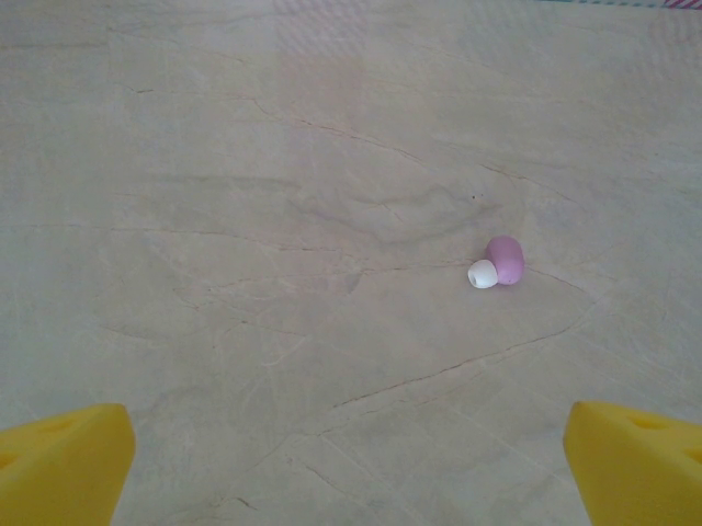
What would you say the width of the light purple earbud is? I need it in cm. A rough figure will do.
around 2 cm
